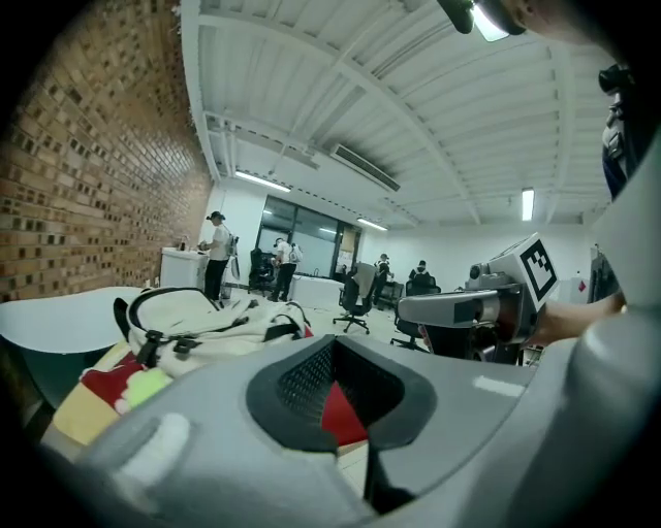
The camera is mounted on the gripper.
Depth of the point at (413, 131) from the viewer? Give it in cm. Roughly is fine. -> 138 centimetres
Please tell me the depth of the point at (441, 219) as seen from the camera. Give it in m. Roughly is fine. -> 3.80 metres
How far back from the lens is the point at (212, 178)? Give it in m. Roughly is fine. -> 2.73 metres
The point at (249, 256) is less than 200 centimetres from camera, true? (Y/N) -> N
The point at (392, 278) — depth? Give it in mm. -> 4779 millimetres
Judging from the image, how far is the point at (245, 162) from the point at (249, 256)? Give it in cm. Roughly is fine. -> 222 centimetres
